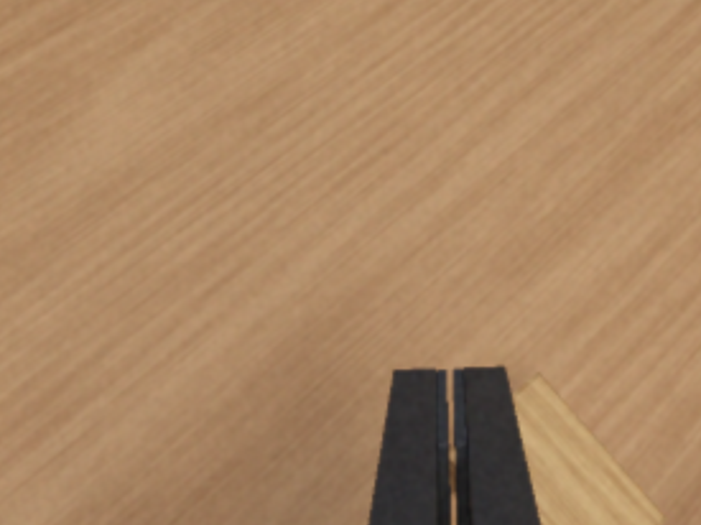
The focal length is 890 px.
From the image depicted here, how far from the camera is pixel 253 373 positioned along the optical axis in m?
0.227

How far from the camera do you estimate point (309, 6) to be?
0.270 metres

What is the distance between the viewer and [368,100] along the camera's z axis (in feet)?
0.846

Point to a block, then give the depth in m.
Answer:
(577,495), 0.195 m

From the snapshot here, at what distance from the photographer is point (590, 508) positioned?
194 mm

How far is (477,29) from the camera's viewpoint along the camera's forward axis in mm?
270

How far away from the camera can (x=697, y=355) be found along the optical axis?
233 mm

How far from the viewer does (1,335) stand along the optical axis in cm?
22.8
